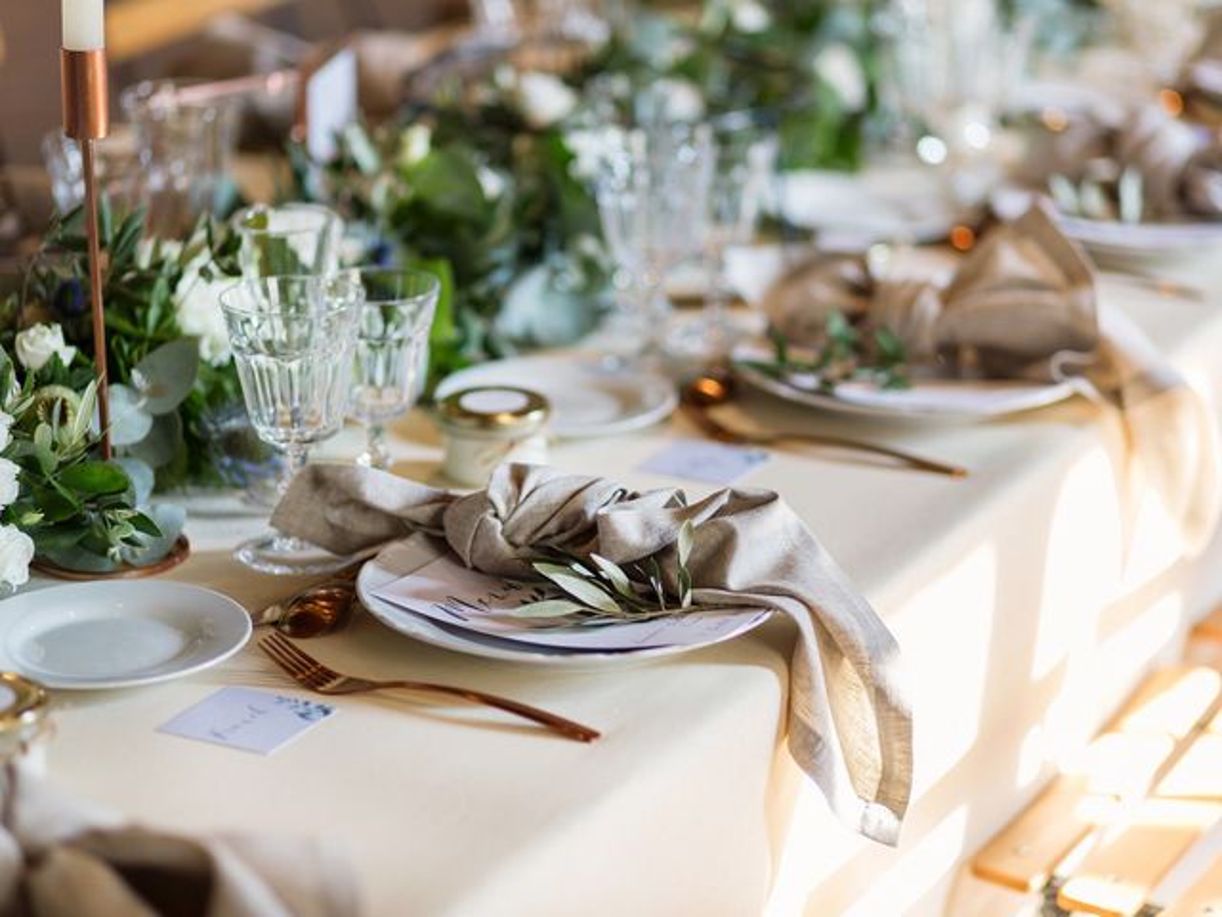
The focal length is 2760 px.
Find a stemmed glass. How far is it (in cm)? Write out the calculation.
Position in the image: (294, 384)
Edge pixels: (287, 572), (294, 277)
Span in pixels = √((294 - 287)² + (572 - 277)²) = 295 px
Actual span ≈ 18.3 cm
Distance from the camera = focal length · actual span / span in pixels = 2760 · 18.3 / 295 = 171.2 cm
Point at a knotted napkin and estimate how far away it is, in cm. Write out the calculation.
Position in the image: (724, 574)
Edge pixels: (317, 465), (907, 705)
Span in pixels = √((907 - 317)² + (705 - 465)²) = 637 px
Actual span ≈ 38.0 cm
Distance from the camera = focal length · actual span / span in pixels = 2760 · 38.0 / 637 = 164.6 cm
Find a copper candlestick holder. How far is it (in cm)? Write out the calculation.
Position in the image: (90, 132)
Edge pixels: (83, 52), (105, 457)
Span in pixels = √((105 - 83)² + (457 - 52)²) = 406 px
Actual span ≈ 24.6 cm
Distance from the camera = focal length · actual span / span in pixels = 2760 · 24.6 / 406 = 167.2 cm
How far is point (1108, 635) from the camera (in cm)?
217.5
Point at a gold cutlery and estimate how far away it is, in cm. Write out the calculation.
Position in the image: (356, 684)
Edge pixels: (260, 646), (596, 734)
Span in pixels = √((596 - 260)² + (734 - 646)²) = 347 px
Actual span ≈ 20.1 cm
Distance from the camera = focal length · actual span / span in pixels = 2760 · 20.1 / 347 = 159.9 cm
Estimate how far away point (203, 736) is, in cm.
152.1
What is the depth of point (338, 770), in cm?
149.0
